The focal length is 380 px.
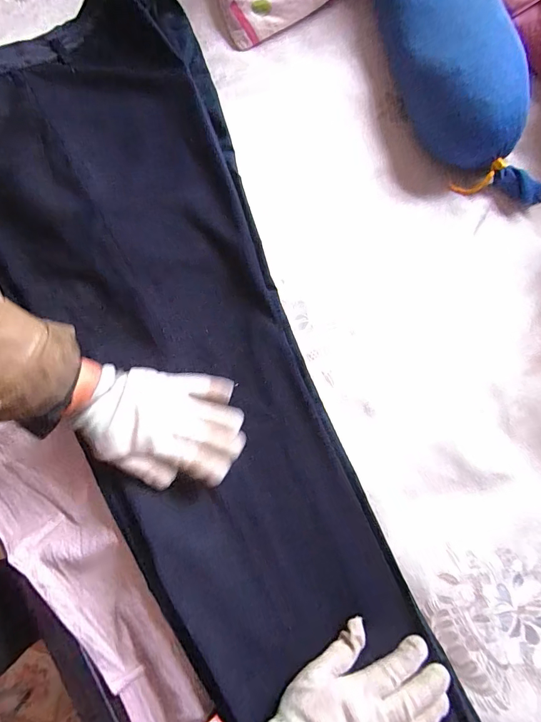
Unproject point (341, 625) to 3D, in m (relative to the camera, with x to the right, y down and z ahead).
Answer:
(0.066, 0.250, 0.396)

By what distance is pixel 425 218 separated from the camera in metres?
0.447

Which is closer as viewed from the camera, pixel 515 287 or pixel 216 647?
pixel 216 647

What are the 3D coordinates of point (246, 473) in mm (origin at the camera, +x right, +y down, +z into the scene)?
(-26, 113, 406)

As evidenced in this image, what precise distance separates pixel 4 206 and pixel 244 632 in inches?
20.06

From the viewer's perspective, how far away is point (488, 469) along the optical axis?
16.15 inches

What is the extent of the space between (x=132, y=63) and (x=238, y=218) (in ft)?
0.839

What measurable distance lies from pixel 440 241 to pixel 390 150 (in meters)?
0.128

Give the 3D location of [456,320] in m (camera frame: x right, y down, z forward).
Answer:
(0.208, -0.049, 0.437)

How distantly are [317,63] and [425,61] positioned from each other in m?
0.135

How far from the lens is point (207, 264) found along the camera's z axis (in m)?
0.432

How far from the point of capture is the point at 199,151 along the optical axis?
44.0 centimetres

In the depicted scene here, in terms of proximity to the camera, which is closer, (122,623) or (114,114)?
(122,623)

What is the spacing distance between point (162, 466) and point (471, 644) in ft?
1.096

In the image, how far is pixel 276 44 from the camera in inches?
18.69

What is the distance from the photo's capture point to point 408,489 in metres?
0.408

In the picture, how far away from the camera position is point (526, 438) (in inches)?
16.13

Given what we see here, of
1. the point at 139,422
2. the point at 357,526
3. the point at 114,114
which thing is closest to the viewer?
the point at 139,422

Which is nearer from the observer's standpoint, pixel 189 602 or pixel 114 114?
pixel 189 602

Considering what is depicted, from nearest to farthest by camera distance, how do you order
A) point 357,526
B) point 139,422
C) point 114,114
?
point 139,422, point 357,526, point 114,114

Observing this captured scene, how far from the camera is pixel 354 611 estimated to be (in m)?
0.398

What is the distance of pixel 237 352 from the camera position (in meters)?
0.426

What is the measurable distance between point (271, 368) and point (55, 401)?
210mm
